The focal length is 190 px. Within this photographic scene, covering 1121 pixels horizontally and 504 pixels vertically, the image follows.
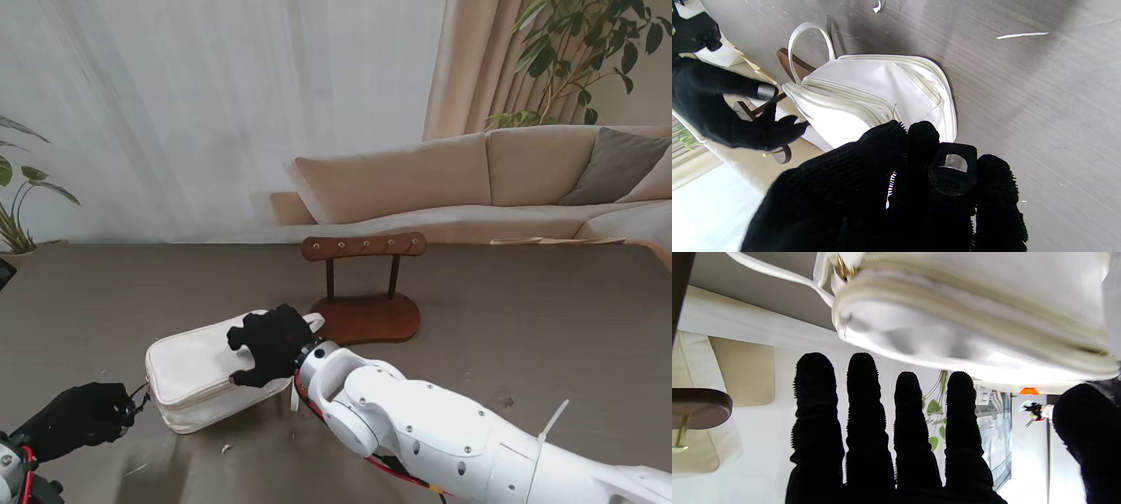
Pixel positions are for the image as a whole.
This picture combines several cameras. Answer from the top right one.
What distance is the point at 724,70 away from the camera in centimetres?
18.3

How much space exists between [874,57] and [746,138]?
185mm

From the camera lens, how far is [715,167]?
57.1 cm

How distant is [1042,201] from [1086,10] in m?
0.22

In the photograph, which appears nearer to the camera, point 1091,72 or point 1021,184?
point 1091,72

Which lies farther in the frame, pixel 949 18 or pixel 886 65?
pixel 886 65

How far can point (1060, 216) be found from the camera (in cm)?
23.5

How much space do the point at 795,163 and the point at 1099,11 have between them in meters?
0.68

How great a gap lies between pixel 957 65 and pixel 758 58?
0.83 meters

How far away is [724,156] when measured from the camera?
1.949ft

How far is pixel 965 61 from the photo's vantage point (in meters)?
0.18

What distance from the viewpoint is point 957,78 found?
0.20 m

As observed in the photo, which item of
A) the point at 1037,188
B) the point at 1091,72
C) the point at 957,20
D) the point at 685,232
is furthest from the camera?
the point at 685,232

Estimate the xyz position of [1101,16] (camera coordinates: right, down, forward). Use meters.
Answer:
(0.123, -0.069, 0.109)

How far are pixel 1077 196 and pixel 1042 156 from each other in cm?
6.0

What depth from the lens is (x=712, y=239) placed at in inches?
18.54

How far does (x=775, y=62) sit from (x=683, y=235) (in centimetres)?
53.1

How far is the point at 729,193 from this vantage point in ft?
1.77

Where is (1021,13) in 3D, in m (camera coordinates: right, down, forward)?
(0.092, -0.085, 0.133)

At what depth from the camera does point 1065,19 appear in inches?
4.73

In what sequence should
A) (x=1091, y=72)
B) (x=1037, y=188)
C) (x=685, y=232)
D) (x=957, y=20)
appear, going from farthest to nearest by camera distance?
1. (x=685, y=232)
2. (x=1037, y=188)
3. (x=957, y=20)
4. (x=1091, y=72)

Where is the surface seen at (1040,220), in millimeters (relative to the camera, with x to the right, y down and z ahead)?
(209, 121, 265)

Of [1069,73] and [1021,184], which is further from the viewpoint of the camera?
[1021,184]
